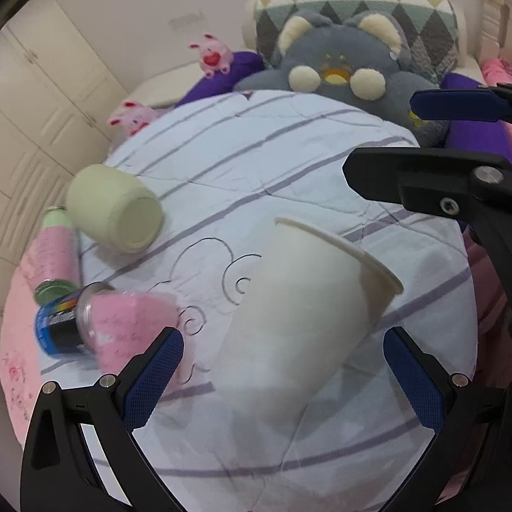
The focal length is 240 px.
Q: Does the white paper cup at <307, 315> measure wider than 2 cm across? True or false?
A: true
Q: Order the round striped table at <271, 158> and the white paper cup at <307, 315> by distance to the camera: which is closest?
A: the white paper cup
